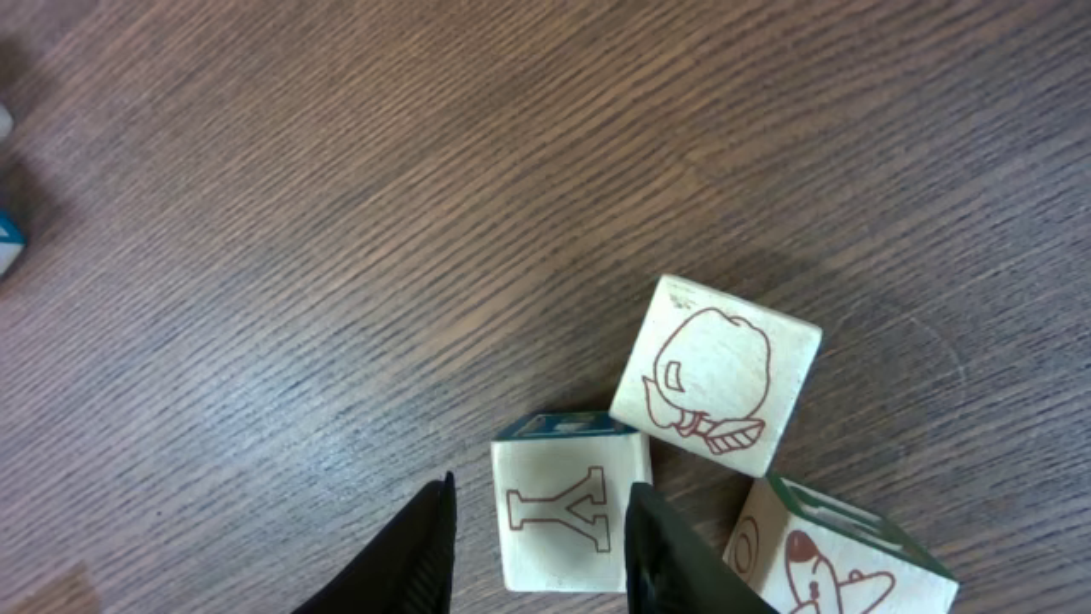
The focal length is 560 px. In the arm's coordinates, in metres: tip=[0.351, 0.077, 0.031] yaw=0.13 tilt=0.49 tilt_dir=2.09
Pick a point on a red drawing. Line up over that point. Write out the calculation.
Red drawing: at (573, 509)
Where the gripper would land: (551, 488)
Gap right in the picture ≈ 0.004 m
Gap up in the picture ≈ -0.003 m
Picture right, in the arm's axes = (cos(yaw), sin(yaw)) = (cos(0.13), sin(0.13)) = (0.992, 0.130)
Picture up, in the arm's axes = (-sin(yaw), cos(yaw)) = (-0.130, 0.992)
Move = gap right × picture right + gap up × picture up = 0.004 × (0.992, 0.130) + (-0.003) × (-0.130, 0.992) = (0.004, -0.002) m
Target = tip + move = (0.351, 0.077) + (0.004, -0.002) = (0.355, 0.075) m
Distance to move = √(0.004² + (-0.002)²) = 0.004 m
Lined up before moving (within 0.02 m)? 0.004 < 0.02, so yes
